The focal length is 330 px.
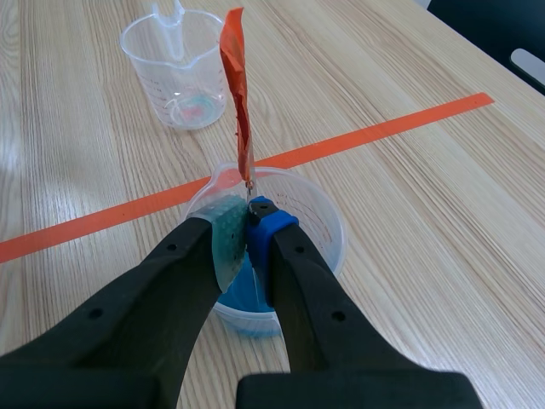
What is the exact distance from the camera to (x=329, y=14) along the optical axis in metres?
0.486

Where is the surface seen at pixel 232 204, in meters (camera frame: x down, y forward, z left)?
(0.001, 0.117, 0.016)

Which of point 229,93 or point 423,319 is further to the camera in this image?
point 229,93

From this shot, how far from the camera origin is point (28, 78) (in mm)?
396

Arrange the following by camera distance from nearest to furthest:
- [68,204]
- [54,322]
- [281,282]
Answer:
[281,282] < [54,322] < [68,204]

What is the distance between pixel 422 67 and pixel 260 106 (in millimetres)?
215

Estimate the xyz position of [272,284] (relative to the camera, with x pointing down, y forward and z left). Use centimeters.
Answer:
(2.6, 10.8, 0.2)

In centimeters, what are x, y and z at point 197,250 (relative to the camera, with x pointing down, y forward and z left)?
(1.3, 9.4, 2.3)

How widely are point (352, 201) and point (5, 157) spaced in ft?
1.120

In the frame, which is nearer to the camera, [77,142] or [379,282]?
[379,282]

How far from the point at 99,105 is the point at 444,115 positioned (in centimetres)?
38.5

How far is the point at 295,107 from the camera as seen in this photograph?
370 millimetres

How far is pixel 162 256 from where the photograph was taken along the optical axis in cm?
8.6

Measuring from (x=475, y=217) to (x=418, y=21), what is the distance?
1.090ft

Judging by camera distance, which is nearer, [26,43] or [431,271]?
[431,271]

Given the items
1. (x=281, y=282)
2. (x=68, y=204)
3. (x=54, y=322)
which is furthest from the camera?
(x=68, y=204)

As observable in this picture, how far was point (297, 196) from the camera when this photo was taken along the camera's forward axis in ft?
0.997

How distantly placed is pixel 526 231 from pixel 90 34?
562mm

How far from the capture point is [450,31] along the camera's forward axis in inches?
18.19

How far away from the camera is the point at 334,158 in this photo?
12.95 inches

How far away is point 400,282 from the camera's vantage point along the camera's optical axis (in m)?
0.259

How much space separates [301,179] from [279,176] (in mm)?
20

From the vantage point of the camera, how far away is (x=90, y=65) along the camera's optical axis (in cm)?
41.2
